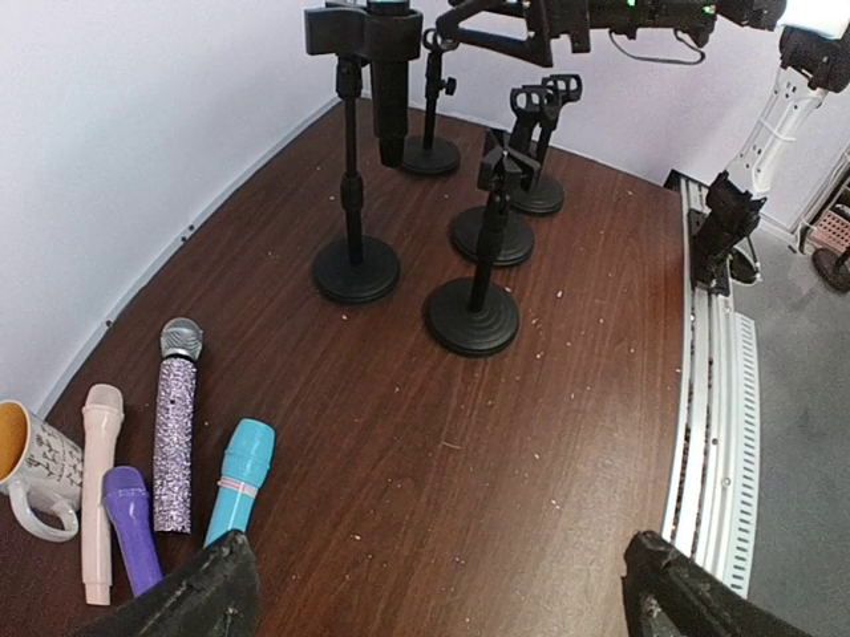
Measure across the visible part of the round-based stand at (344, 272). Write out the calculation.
Actual size ≈ 10.7 cm
Opposite edges: (314, 276), (399, 265)
Size in the image = √((399 - 314)² + (276 - 265)²) = 86 px
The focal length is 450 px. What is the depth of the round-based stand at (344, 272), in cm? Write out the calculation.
Distance = focal length × actual size / size in the image = 450 × 10.7 / 86 = 56.0 cm
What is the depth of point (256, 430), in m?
0.39
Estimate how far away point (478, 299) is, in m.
0.49
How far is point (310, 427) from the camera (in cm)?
43.8
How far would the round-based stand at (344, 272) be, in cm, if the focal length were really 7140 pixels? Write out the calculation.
Distance = focal length × actual size / size in the image = 7140 × 10.7 / 86 = 888.3 cm
